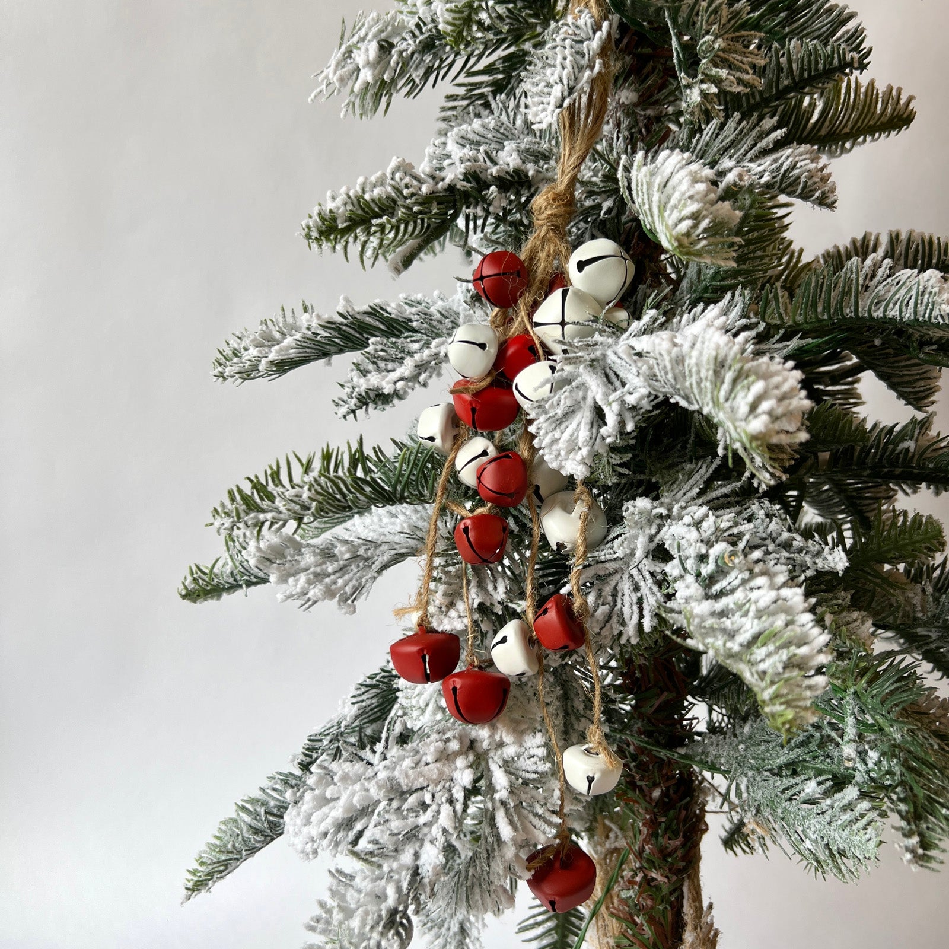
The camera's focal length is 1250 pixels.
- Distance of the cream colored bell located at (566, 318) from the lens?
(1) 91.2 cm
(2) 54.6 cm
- 2
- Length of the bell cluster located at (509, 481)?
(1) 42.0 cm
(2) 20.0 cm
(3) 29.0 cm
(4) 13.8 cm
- 3
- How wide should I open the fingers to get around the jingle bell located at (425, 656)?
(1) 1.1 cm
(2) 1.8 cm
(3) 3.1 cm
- 3
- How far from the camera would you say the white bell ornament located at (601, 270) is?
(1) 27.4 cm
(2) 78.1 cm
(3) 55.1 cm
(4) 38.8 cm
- 3
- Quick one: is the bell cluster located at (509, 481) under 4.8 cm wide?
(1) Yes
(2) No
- 2
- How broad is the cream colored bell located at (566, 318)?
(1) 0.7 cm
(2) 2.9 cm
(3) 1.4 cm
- 2
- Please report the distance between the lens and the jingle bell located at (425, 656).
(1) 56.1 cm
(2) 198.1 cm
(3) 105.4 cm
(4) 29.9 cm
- 1
